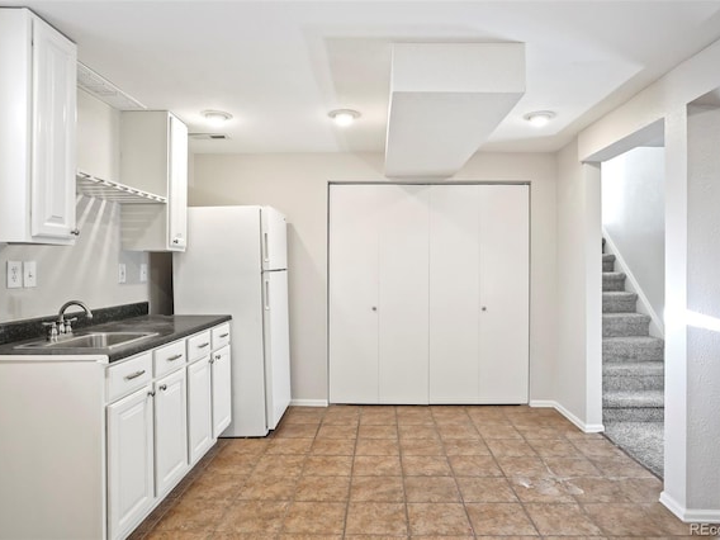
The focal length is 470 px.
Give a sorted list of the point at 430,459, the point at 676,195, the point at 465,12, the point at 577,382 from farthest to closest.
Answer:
the point at 577,382
the point at 430,459
the point at 676,195
the point at 465,12

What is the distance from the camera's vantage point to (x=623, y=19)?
201 centimetres

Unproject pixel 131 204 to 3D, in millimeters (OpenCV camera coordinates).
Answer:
(-1566, -447, 3241)

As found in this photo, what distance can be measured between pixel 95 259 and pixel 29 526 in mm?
1561

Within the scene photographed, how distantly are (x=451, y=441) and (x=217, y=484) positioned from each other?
1.68 m

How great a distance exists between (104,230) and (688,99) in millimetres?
3454

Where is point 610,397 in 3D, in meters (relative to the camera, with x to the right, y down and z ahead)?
(2.14, 1.09, 3.99)

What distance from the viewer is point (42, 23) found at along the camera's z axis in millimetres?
2001

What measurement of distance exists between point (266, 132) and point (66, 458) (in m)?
2.64

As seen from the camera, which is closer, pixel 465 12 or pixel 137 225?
pixel 465 12

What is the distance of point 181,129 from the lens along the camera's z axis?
3389 mm

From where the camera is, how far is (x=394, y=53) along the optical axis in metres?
2.23

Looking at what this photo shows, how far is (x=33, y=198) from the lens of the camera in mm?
1959

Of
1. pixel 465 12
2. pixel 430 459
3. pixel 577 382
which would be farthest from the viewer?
pixel 577 382

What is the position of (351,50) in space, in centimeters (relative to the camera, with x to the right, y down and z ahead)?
(-4, -107, 229)

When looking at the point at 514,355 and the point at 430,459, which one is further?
the point at 514,355

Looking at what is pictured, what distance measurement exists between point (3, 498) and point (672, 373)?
10.5ft

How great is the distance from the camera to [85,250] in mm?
2871

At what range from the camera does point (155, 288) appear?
3.79 meters

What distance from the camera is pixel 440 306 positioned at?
441cm

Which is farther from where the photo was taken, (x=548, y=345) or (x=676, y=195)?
(x=548, y=345)

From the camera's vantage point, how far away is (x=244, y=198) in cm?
445

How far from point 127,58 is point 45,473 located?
1980 millimetres
